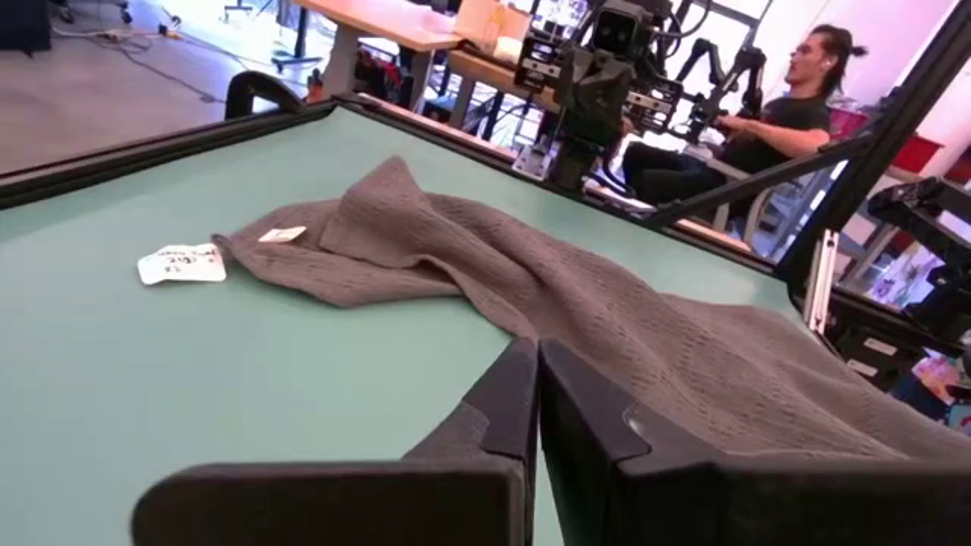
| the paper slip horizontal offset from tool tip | left: 9.0 inches |
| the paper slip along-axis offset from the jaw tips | 9.1 inches |
